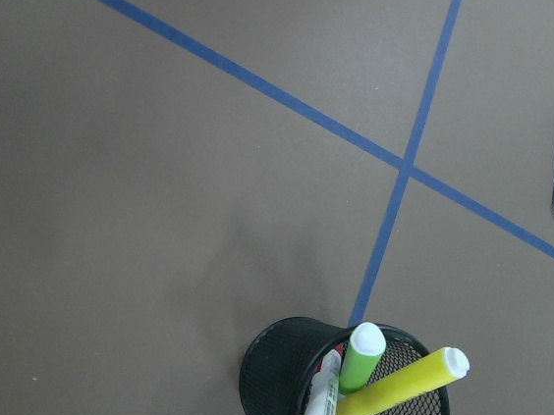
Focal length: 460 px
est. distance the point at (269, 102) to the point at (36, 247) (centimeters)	18.2
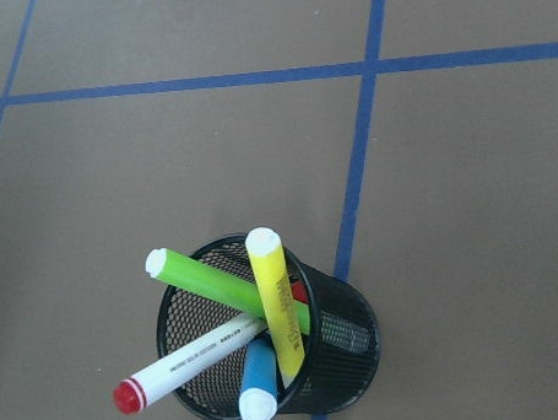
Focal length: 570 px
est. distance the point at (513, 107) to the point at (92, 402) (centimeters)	33.4
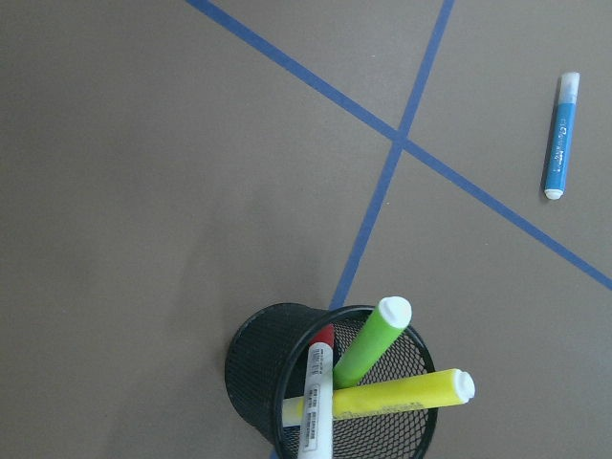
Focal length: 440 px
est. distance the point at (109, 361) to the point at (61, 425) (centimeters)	3.9
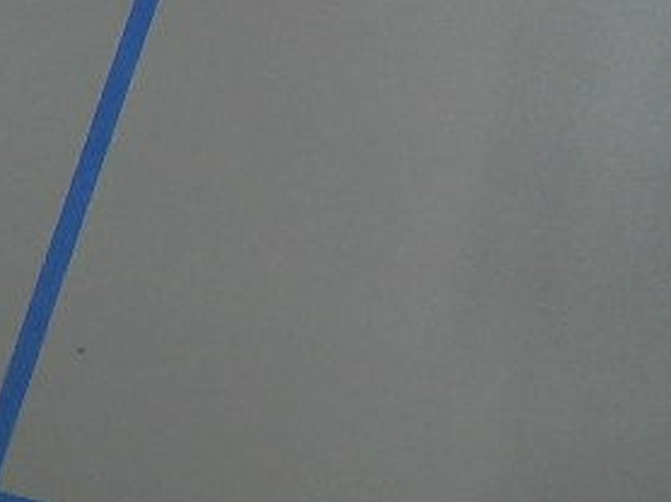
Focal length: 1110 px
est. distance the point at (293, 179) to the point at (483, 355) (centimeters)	9.4
